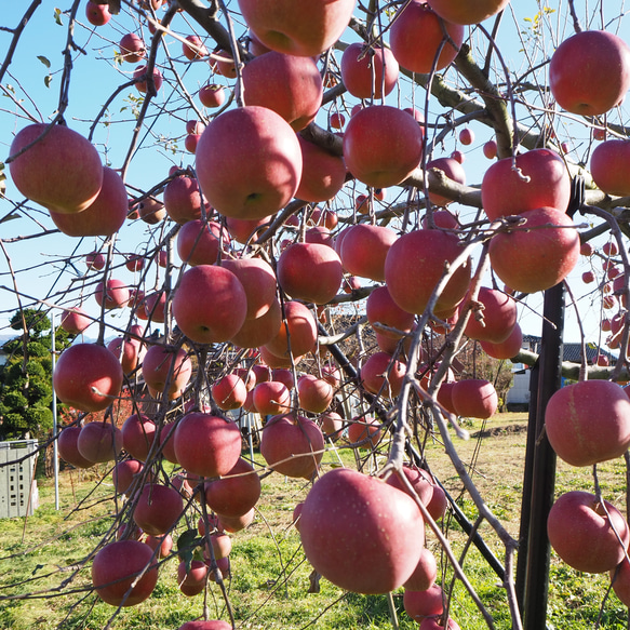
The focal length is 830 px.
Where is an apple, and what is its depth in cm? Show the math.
Pixel: (361, 532)
Opposite edges: (312, 487), (410, 576)
Size in the image = sqrt((410 - 312)**2 + (576 - 487)**2) = 132 px
Actual size ~ 9.0 cm
Depth = focal length * actual size / size in the image = 830 * 9.0 / 132 = 56.6 cm
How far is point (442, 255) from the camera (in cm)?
72.1
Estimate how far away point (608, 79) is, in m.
0.82
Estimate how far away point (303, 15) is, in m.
0.63
